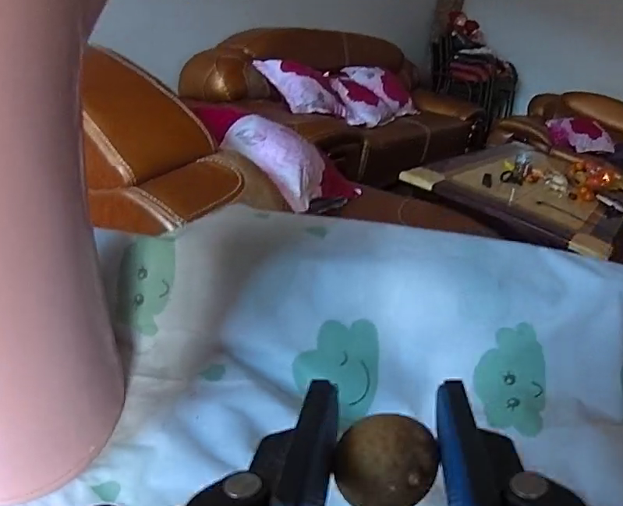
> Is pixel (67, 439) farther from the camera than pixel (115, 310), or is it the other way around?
Pixel (115, 310)
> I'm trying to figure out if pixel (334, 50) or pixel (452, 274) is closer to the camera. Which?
Pixel (452, 274)
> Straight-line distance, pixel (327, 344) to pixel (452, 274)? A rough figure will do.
Approximately 0.08 m
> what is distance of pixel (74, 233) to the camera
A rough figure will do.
Approximately 0.17 m
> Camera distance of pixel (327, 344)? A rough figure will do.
Approximately 0.24 m
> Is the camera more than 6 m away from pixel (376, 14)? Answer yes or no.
No
